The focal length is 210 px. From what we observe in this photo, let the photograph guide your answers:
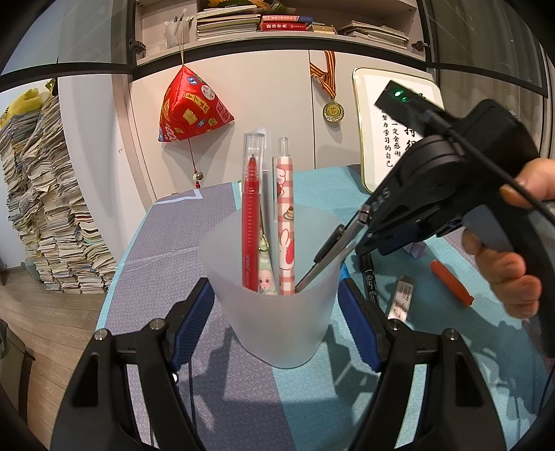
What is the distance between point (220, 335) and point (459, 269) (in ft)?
0.850

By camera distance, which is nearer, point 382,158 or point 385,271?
point 385,271

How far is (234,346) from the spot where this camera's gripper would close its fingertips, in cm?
6.9

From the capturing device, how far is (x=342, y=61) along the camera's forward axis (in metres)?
0.469

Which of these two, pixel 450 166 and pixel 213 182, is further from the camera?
pixel 213 182

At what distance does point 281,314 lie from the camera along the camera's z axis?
9.1 cm

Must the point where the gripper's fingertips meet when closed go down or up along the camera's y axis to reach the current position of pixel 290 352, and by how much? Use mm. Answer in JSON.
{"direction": "down", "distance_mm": 43}

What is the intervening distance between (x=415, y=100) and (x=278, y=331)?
162 millimetres

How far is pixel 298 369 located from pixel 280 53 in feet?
2.133

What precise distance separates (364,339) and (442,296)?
0.493 ft

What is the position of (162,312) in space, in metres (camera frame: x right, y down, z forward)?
(-0.111, 0.082, 0.169)

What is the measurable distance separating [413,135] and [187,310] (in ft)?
1.321

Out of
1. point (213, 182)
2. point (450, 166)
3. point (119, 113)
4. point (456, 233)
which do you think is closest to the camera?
point (450, 166)

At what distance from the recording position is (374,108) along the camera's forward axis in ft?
0.977

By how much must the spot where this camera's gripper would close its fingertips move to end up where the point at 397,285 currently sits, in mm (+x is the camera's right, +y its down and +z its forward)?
(108, 19, 37)

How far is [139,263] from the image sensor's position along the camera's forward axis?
0.226 meters

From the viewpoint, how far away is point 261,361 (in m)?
0.134

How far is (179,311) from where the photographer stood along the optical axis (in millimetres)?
82

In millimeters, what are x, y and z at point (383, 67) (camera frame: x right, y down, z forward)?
(338, -518, 483)

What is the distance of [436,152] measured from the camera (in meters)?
0.077

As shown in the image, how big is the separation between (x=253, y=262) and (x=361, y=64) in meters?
0.687

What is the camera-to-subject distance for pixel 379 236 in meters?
0.159

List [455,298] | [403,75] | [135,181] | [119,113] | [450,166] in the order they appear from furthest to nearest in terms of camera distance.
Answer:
1. [135,181]
2. [119,113]
3. [403,75]
4. [455,298]
5. [450,166]

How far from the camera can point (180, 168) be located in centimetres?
56.4

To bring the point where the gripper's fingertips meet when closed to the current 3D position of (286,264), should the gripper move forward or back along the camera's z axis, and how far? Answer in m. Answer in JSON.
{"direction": "back", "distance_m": 0.021}

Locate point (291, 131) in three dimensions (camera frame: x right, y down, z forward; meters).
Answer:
(0.034, -0.274, 0.569)
